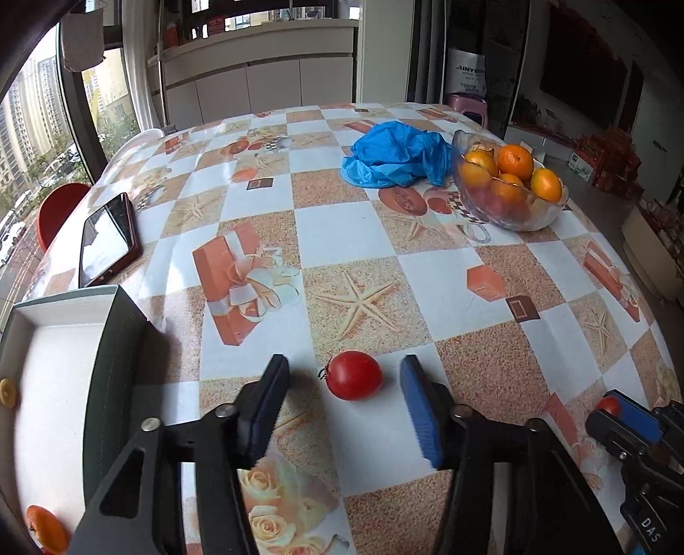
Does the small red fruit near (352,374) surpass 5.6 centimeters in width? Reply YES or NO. NO
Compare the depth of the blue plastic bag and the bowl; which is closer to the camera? bowl
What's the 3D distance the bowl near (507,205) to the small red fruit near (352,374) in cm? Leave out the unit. 17.4
